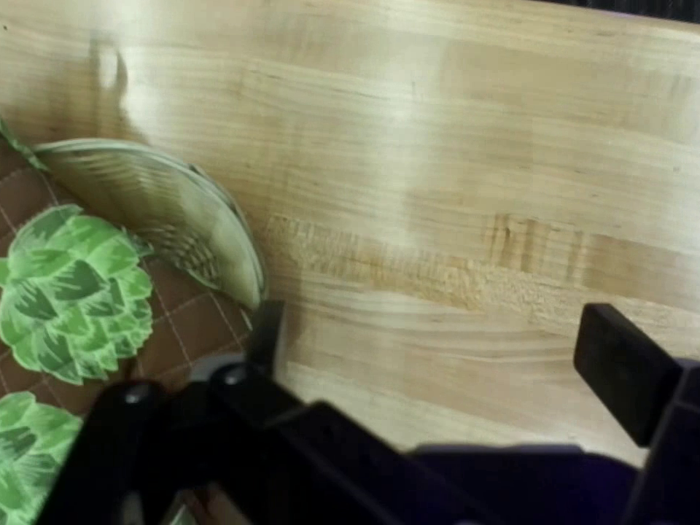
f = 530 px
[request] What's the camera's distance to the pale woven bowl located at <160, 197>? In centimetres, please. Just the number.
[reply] 27.6
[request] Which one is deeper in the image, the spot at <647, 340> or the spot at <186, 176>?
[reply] spot at <186, 176>
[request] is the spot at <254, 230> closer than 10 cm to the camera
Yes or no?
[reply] No.
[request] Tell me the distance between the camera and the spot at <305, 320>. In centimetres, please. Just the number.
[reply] 29.8
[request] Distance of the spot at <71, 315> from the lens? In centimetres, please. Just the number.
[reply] 22.7
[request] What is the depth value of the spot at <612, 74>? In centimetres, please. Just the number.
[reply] 26.2
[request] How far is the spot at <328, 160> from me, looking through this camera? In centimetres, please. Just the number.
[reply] 28.9
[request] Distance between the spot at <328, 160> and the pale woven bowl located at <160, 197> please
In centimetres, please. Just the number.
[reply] 9.1
